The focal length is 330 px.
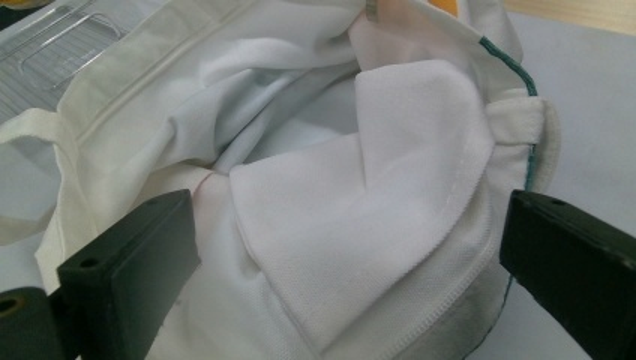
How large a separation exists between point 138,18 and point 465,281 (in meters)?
0.463

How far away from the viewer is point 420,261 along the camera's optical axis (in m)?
0.109

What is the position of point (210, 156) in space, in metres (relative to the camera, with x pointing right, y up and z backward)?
(-0.069, 0.015, -0.212)

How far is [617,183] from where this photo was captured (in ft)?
0.646

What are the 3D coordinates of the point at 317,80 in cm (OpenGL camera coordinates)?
(0.0, 7.8, -25.8)

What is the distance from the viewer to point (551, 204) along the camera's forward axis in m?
0.080

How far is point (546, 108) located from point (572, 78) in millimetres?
131

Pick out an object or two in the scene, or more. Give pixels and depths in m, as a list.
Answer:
- cloth (353, 210): 0.153 m

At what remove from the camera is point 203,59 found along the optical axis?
9.76 inches

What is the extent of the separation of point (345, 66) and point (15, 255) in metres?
0.293

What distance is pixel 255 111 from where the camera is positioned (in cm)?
22.9

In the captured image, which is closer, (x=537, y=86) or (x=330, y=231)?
(x=330, y=231)

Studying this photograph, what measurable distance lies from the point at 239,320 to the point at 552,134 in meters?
0.164

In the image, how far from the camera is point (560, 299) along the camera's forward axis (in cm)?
7.3

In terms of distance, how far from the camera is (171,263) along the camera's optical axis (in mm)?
81

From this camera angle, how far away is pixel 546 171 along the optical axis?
0.515 ft

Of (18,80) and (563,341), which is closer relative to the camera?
(563,341)

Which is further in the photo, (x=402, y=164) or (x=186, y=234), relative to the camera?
(x=402, y=164)
